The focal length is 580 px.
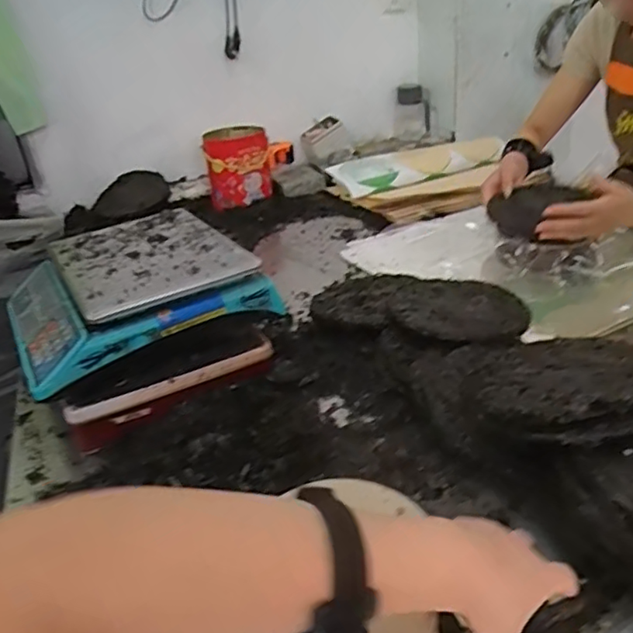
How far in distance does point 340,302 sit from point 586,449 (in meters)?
0.495

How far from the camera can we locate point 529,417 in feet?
1.804

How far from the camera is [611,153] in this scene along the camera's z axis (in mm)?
1251

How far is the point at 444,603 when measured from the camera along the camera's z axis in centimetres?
30.7

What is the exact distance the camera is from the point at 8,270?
1207 millimetres

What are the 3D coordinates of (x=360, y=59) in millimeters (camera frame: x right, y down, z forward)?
(136, -797, 1811)

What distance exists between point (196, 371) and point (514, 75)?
1446mm

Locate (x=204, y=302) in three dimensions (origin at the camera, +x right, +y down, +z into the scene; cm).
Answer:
(-14.7, -1.9, 76.7)

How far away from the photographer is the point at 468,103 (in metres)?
1.750

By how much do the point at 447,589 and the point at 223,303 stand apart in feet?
1.767

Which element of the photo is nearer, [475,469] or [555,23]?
[475,469]

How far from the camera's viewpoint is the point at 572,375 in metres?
0.608

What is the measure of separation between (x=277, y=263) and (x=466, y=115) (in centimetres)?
88.4

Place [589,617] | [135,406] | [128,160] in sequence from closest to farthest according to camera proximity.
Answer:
[589,617] → [135,406] → [128,160]

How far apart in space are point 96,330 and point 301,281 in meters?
0.468

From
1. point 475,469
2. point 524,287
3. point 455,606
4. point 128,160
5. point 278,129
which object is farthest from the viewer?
point 278,129

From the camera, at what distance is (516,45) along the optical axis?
167.0cm

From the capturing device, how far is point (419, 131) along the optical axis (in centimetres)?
181.0

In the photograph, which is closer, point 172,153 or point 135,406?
point 135,406

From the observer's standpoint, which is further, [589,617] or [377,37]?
[377,37]

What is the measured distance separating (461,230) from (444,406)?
52.3 centimetres

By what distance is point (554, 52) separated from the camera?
169.2 cm

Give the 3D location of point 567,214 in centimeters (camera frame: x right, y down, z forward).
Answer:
(39.7, -16.1, 92.3)
